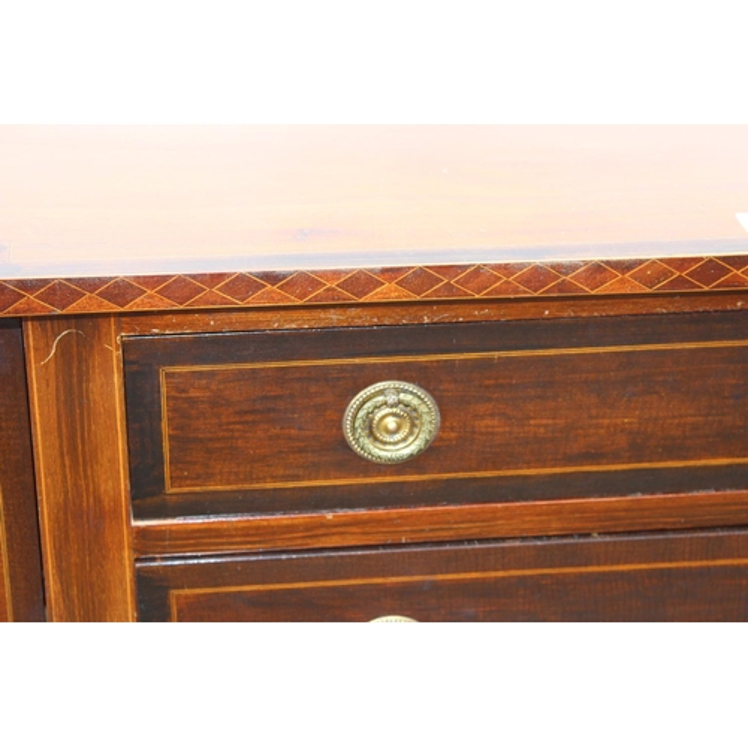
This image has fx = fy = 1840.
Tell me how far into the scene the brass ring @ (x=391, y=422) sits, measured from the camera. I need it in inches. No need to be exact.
37in
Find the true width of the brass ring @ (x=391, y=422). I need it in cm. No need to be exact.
5cm
